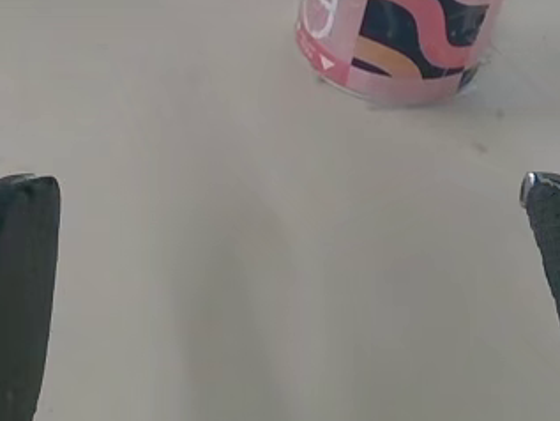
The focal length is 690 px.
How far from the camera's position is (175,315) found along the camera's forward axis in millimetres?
171

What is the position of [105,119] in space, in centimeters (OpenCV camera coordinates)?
(-5.5, -2.8, 21.3)

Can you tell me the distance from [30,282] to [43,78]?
0.155 metres

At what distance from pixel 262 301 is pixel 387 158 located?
0.230 ft

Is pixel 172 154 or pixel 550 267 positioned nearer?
pixel 550 267

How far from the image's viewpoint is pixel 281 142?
21.9 cm

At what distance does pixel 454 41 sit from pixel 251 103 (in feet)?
0.223

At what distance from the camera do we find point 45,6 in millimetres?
252

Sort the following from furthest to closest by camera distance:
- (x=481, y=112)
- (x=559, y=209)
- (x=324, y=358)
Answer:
1. (x=481, y=112)
2. (x=324, y=358)
3. (x=559, y=209)

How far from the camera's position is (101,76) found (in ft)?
0.745

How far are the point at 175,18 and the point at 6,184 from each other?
191mm

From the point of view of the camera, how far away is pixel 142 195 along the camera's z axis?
0.640 feet

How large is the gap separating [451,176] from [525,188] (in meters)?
0.119

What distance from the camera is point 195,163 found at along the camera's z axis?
207 millimetres

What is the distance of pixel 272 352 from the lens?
169 millimetres

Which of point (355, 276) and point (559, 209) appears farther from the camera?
point (355, 276)

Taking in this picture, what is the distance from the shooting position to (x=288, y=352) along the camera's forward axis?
0.558 feet

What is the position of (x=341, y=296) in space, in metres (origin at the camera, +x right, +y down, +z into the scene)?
(0.015, 0.022, 0.183)

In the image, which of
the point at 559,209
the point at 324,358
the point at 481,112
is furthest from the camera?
the point at 481,112

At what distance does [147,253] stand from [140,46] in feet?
0.308

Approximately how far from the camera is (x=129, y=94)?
223 mm

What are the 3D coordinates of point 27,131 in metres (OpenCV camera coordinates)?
(-0.076, -0.024, 0.203)

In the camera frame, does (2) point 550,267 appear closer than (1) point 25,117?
Yes
